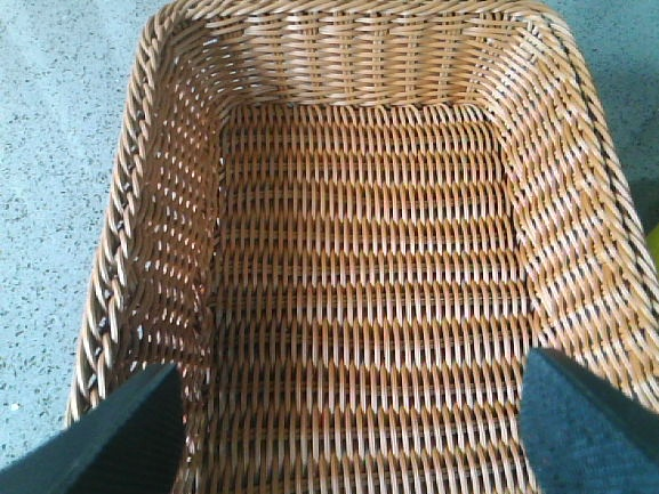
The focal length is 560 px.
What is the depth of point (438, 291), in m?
0.31
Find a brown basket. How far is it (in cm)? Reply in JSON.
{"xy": [371, 202], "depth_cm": 32.9}
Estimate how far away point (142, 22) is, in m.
0.41
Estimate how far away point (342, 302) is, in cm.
30.0
